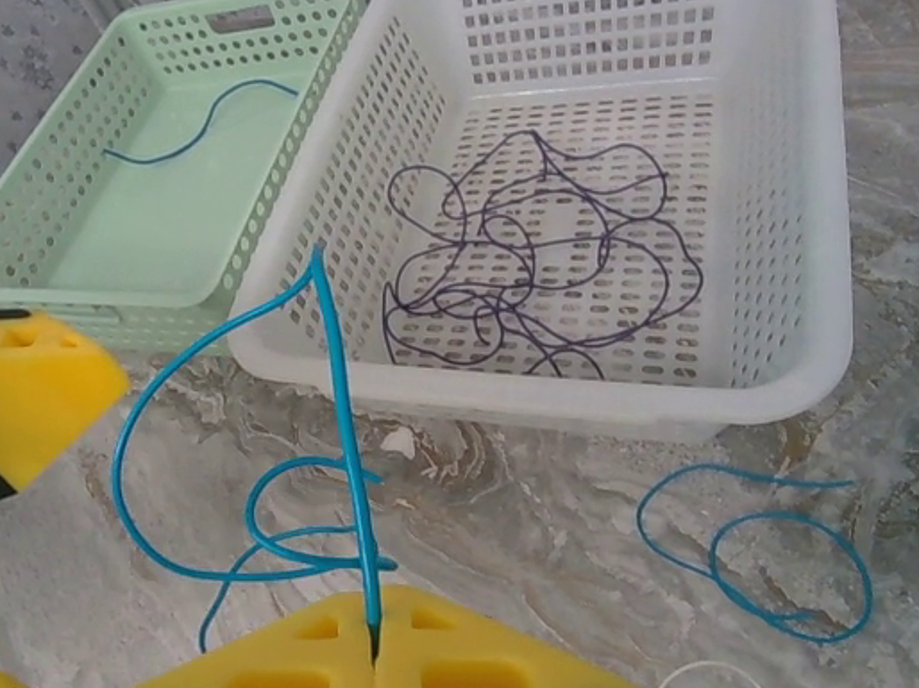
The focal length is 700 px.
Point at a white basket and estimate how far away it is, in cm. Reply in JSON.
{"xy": [687, 47], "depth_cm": 45.9}
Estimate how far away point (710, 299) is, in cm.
37.9
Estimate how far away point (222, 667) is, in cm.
7.1
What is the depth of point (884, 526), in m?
0.30
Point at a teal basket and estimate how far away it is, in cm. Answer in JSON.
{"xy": [131, 252], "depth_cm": 57.4}
